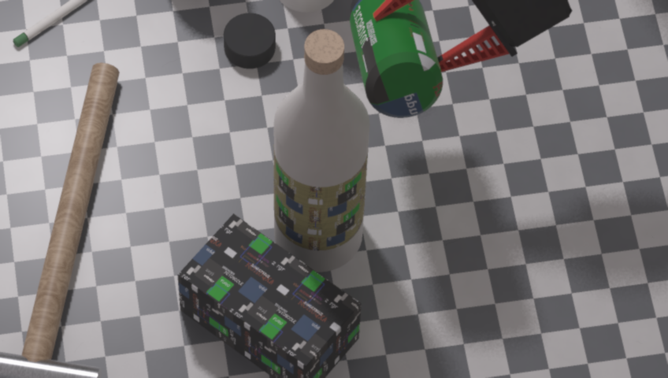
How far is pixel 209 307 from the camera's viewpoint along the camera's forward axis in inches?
80.17

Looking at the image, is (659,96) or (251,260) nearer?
(251,260)

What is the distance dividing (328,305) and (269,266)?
61 mm

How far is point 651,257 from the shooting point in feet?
6.965

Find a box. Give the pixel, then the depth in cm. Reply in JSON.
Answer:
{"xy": [268, 304], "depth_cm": 201.8}

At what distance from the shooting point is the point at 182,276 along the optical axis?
2028mm

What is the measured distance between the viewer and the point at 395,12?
2.020 meters

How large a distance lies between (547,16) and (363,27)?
15.0 cm

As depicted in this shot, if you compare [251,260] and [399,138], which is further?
[399,138]

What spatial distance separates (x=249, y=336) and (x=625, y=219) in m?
0.353

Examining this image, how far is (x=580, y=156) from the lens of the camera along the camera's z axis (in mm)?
2169

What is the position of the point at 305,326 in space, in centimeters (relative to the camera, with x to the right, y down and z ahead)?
(-2.3, 11.1, 200.9)

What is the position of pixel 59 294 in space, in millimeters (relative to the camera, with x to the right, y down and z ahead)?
(-229, 88, 2069)

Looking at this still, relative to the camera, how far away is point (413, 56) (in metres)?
1.972

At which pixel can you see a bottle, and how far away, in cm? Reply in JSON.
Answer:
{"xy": [321, 161], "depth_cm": 194.4}

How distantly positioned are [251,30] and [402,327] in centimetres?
31.0

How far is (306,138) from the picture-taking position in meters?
1.934

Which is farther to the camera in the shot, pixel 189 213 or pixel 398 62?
pixel 189 213

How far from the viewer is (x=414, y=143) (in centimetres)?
217.2
